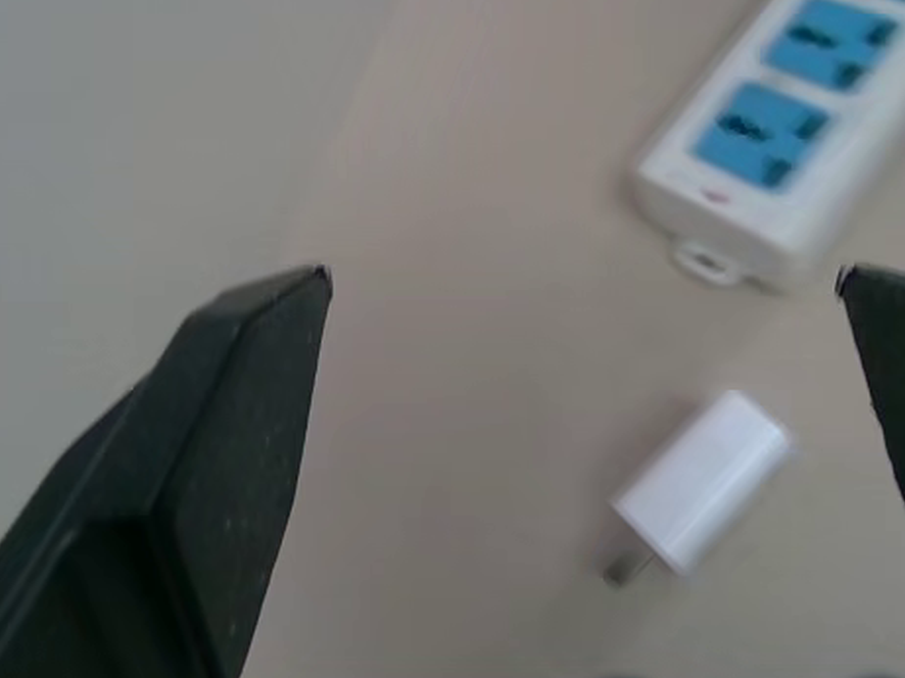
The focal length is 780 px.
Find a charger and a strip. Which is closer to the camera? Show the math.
Charger: pixel (700, 484), depth ≈ 19.3 cm
Strip: pixel (831, 38), depth ≈ 25.3 cm
Depths: 19.3 < 25.3
Closer to the camera: charger
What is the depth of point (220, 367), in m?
0.070
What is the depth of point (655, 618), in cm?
21.2
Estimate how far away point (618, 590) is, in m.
0.218
